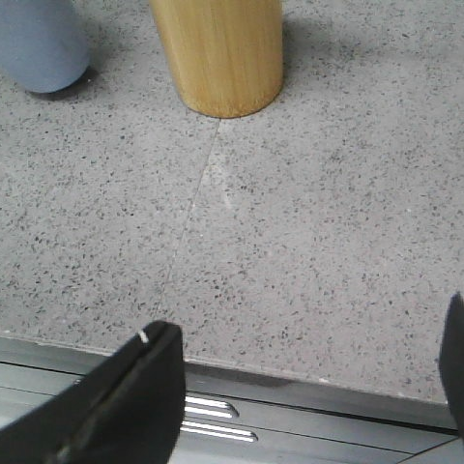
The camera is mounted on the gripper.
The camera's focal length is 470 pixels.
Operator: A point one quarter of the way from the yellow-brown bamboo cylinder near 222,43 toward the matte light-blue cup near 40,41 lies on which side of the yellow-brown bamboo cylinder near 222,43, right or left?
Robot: left
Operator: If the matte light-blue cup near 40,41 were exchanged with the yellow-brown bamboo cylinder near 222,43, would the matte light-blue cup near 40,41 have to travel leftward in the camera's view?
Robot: no
